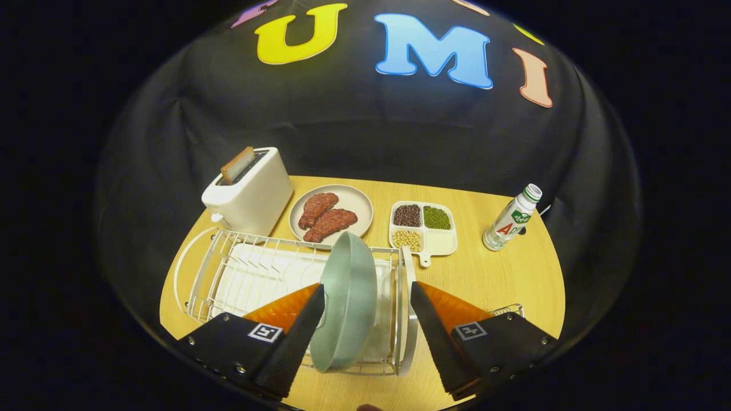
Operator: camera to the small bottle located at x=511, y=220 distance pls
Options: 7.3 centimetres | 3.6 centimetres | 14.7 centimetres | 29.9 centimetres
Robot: 29.9 centimetres
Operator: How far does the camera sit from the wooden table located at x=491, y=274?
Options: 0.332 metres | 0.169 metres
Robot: 0.332 metres
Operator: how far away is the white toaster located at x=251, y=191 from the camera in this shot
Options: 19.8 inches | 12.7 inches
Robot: 12.7 inches
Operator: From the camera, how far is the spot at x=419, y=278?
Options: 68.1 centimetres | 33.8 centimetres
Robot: 33.8 centimetres
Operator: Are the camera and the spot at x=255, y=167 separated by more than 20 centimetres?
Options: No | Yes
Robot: Yes
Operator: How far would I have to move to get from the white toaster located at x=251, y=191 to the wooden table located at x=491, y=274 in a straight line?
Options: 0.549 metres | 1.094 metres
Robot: 0.549 metres
